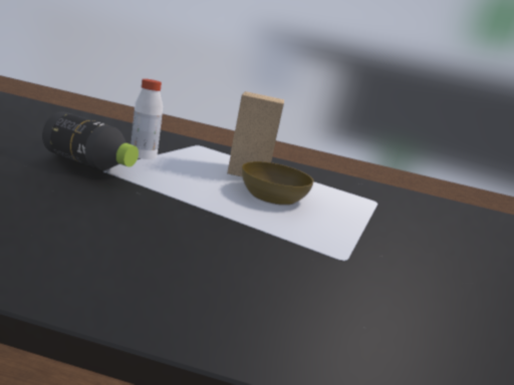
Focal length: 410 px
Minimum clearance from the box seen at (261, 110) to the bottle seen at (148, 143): 120 mm
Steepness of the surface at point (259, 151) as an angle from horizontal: 90°
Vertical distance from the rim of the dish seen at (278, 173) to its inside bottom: 33 mm
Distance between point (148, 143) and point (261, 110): 187 mm
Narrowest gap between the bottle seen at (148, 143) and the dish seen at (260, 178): 154 mm
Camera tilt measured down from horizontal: 19°
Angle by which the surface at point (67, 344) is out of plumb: 0°
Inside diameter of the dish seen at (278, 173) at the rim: 104 mm
